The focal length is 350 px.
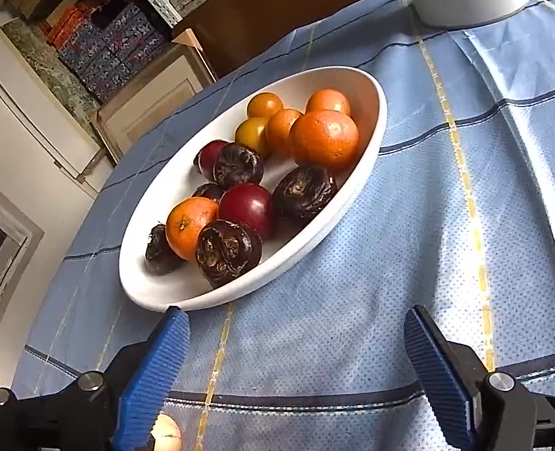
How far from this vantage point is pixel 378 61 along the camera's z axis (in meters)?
0.325

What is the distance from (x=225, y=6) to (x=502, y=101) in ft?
3.727

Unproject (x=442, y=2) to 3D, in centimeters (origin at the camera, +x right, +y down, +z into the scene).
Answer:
(16.5, -22.8, 27.8)

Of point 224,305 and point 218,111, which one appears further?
point 218,111

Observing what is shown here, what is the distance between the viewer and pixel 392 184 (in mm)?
215

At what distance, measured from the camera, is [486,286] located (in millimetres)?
137

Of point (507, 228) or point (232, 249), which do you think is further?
point (232, 249)

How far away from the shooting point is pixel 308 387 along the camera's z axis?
0.161 metres

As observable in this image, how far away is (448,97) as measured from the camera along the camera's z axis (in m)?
0.233

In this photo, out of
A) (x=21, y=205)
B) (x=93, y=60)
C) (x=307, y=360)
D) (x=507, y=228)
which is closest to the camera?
(x=507, y=228)

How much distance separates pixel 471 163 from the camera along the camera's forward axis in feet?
0.601

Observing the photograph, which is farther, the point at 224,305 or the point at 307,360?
the point at 224,305

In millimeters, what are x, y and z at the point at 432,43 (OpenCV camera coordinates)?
(155, -185, 297)

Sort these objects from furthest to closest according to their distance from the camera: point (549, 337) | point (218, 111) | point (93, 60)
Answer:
point (93, 60) → point (218, 111) → point (549, 337)

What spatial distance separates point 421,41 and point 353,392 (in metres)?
0.339

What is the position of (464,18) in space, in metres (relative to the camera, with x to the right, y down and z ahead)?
(0.187, -0.211, 0.276)

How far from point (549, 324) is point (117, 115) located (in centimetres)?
157.0

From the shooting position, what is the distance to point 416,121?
23.8 centimetres

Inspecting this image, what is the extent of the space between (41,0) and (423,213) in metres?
1.752

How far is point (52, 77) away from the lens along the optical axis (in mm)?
1295

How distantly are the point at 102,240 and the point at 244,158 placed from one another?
307mm

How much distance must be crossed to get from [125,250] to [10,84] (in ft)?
4.719

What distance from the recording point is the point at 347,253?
20.1 centimetres
